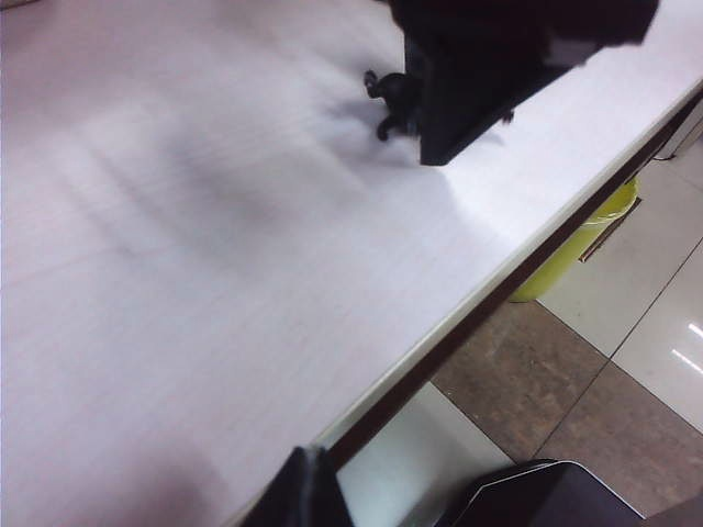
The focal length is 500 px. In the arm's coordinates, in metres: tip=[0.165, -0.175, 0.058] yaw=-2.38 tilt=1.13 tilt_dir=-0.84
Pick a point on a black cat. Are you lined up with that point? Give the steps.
Black cat: pixel (386, 97)
Where the gripper would land if it went straight down: (312, 507)
Offset right in the image ≈ 0.018 m
Offset up in the image ≈ 0.150 m
Image right, in the arm's axes = (cos(yaw), sin(yaw)) = (cos(-2.38), sin(-2.38)) = (-0.724, -0.690)
Image up, in the arm's axes = (-sin(yaw), cos(yaw)) = (0.690, -0.724)
Move = offset right × image right + offset up × image up = 0.018 × (-0.724, -0.690) + 0.150 × (0.690, -0.724) = (0.090, -0.121) m
Goal = tip + move = (0.165, -0.175) + (0.090, -0.121) = (0.255, -0.296) m
Distance to move = √(0.090² + (-0.121)²) = 0.151 m
Lined up (within 0.02 m)? 0.151 ≥ 0.02, so no
